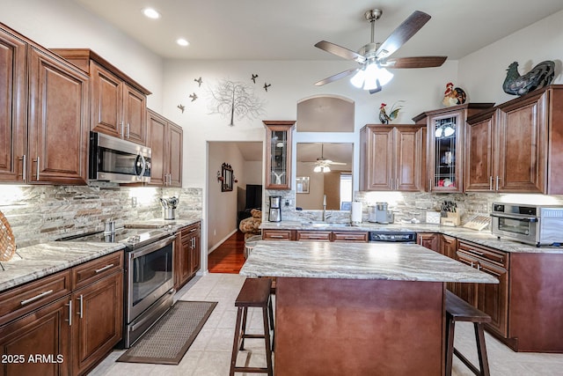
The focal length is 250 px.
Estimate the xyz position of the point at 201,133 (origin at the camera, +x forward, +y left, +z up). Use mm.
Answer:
(4047, 1327, 899)

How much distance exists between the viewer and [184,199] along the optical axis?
160 inches

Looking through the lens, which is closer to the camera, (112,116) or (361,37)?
(112,116)

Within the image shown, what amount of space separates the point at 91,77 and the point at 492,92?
15.3 ft

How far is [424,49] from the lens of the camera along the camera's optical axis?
351 centimetres

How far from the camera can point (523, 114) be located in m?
2.47

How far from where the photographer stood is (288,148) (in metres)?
3.70

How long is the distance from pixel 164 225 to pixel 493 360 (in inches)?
143

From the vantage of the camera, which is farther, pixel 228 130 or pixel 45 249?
pixel 228 130

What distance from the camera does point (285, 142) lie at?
12.2 feet

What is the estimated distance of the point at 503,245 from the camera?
2365 mm

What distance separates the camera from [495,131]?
2.79 meters

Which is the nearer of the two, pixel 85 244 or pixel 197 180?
pixel 85 244

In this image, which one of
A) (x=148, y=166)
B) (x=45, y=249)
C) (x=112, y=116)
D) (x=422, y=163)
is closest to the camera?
(x=45, y=249)

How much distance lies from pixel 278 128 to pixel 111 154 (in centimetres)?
216

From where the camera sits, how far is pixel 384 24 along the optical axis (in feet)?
9.63

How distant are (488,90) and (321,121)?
9.26 feet

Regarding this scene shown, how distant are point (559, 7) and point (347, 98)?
2361 mm

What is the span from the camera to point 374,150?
11.9 feet

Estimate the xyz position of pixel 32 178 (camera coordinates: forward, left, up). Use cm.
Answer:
(171, 174, 7)

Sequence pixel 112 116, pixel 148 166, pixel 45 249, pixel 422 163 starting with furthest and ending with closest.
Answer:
pixel 422 163 > pixel 148 166 > pixel 112 116 > pixel 45 249

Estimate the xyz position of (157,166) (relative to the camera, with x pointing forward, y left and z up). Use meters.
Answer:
(3.33, 1.68, 0.29)

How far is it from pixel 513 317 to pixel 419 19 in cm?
267
